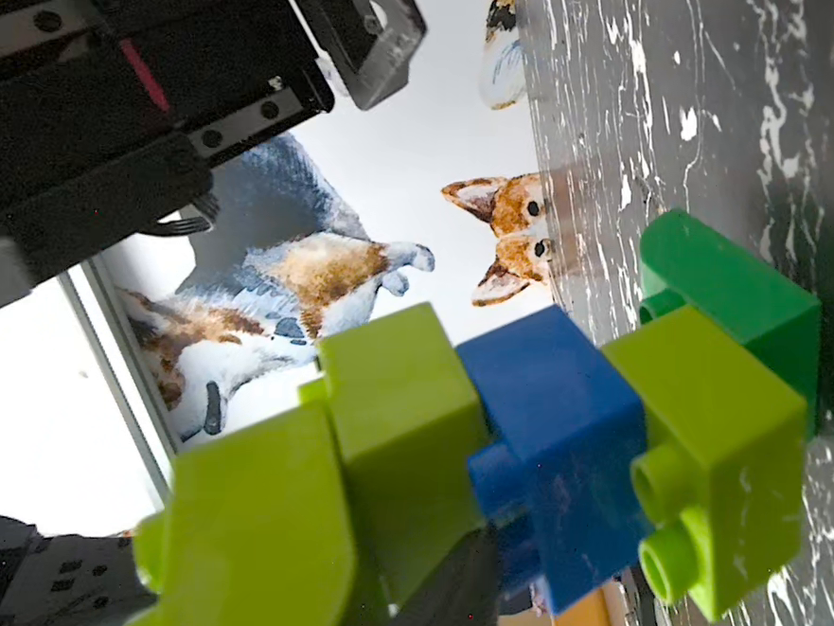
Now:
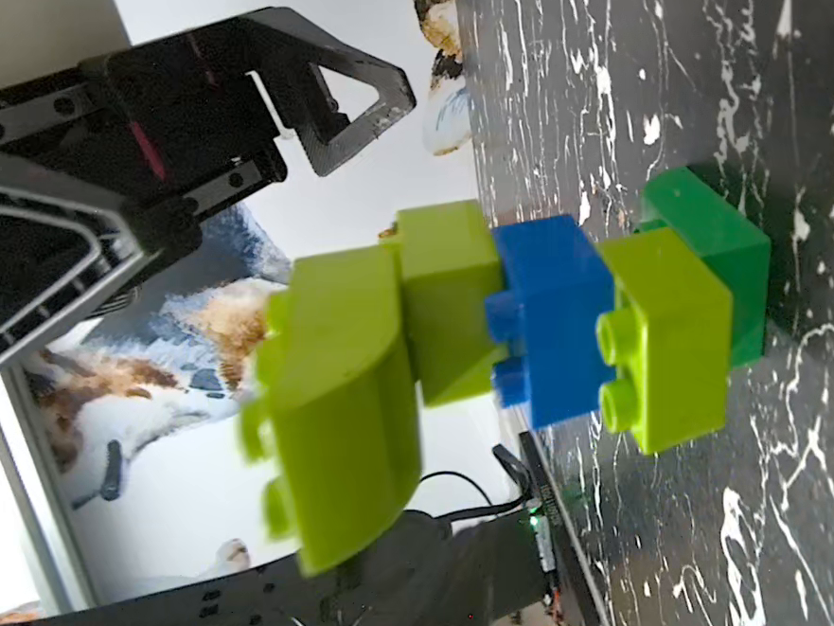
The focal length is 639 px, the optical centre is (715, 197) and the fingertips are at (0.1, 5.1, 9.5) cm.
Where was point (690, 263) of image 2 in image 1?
[733, 357]
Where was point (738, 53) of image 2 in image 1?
[786, 52]
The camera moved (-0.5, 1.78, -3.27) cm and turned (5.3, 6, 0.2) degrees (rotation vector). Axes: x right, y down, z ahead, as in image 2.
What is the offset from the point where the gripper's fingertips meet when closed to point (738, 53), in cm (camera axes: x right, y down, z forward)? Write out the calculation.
Same point in image 1: (786, 52)
Lens distortion: small
Corrected for the turn = (786, 52) rotated by (-5.3, -6, -0.2) degrees = (718, 114)
Parallax in y = 114 - 53 = 61 px
Pixels from centre = 114 - 197 = -83 px
Depth = (focal length · move down - pixels from centre · move ahead) / parallax = (639 · 1.78 - (-83) · (-3.27)) / 61 = (1137.42 - 271.41) / 61 = 866.01 / 61 = 14.2 cm
Right of the camera ≈ 0.5 cm
Down from the camera ≈ -3.0 cm
Offset = (right, down, depth) - fingertips = (0.5, -3.0, 14.2) - (0.1, 5.1, 9.5) = (0.4, -8.1, 4.7) cm
Between the fingers? no
